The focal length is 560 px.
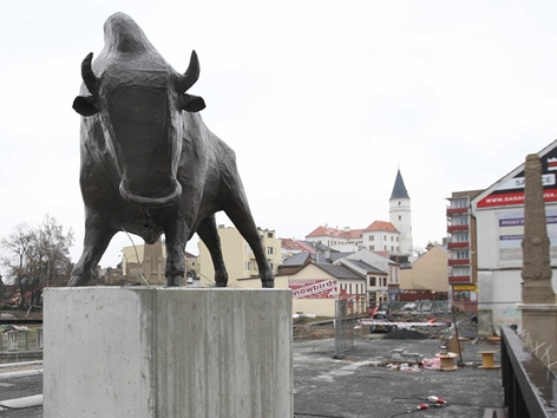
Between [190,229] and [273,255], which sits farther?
[273,255]

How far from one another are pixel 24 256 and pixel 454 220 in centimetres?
4176

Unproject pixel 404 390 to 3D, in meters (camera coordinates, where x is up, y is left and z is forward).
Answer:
(-2.90, -2.00, 9.13)

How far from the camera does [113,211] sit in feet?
9.75

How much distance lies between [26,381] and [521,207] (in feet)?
74.6

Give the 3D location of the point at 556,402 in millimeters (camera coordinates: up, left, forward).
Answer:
(-877, -1259, 2637)

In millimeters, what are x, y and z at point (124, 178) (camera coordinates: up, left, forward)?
(132, 677, 2434)

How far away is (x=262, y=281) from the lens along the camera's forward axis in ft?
13.3

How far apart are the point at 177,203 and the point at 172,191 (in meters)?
0.34

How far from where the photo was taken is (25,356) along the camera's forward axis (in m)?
17.6

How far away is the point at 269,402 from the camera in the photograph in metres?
2.99

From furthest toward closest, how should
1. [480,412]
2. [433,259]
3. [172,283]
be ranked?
[433,259] → [480,412] → [172,283]

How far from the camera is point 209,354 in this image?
2554 mm

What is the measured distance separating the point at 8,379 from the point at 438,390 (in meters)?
6.78

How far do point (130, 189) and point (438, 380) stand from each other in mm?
9440

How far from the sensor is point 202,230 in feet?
13.0

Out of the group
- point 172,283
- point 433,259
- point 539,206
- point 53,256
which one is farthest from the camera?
point 433,259

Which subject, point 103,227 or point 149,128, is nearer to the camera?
point 149,128

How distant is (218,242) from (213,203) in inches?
17.3

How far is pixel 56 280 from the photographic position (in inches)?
1518

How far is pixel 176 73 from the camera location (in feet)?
8.26

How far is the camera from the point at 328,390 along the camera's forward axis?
870cm

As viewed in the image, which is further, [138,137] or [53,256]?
[53,256]
